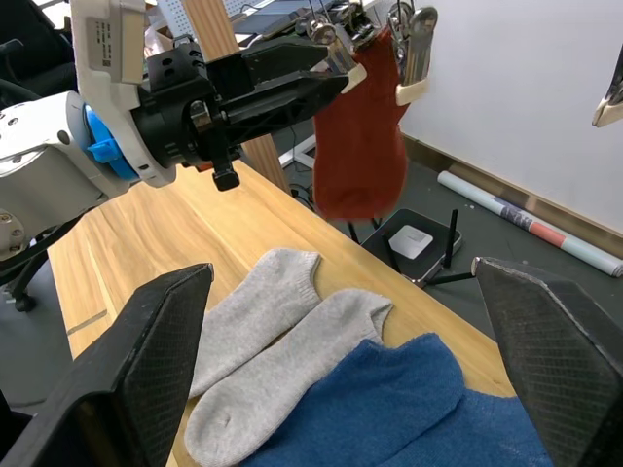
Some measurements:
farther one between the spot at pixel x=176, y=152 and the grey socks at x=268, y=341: the grey socks at x=268, y=341
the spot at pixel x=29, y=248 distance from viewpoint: 20.9 centimeters
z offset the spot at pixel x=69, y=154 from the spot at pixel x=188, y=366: 11.0 centimeters
